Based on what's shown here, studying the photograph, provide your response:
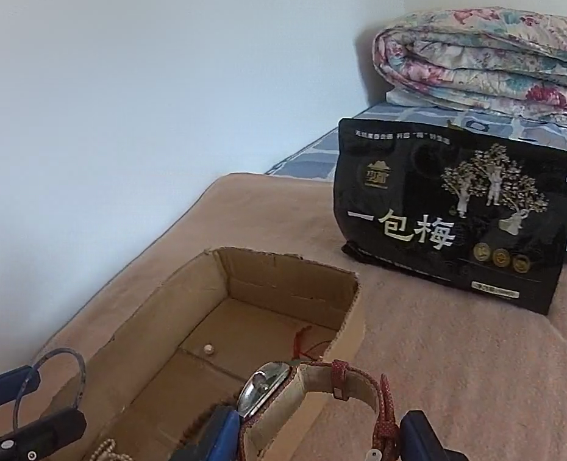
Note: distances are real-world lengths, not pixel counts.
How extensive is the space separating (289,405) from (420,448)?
0.054 metres

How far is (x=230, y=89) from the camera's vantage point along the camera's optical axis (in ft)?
2.133

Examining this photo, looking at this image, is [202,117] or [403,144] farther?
[202,117]

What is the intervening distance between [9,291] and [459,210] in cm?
50.8

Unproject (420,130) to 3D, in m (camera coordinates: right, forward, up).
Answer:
(0.121, 0.322, 0.096)

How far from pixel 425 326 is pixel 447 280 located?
0.062 metres

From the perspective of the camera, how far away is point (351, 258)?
16.13 inches

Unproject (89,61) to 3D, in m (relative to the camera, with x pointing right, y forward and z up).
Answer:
(-0.258, 0.423, 0.241)

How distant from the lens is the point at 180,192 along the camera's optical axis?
595 millimetres

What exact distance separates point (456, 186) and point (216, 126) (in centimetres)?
44.7

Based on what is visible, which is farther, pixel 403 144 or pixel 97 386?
pixel 403 144

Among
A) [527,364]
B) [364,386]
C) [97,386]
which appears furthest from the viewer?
[97,386]

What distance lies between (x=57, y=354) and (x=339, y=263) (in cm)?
34.9

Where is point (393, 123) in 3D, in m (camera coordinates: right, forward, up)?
(0.100, 0.337, 0.105)

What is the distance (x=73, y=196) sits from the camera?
1.449ft

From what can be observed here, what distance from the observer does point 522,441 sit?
18.8 centimetres

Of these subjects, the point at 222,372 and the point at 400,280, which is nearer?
the point at 222,372

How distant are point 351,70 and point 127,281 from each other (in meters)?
0.845

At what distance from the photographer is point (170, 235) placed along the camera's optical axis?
550mm

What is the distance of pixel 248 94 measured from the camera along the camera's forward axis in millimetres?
691

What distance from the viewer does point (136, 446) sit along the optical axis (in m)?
0.248

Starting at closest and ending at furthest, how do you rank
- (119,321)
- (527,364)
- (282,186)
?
1. (527,364)
2. (119,321)
3. (282,186)

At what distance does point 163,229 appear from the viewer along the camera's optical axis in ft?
1.893
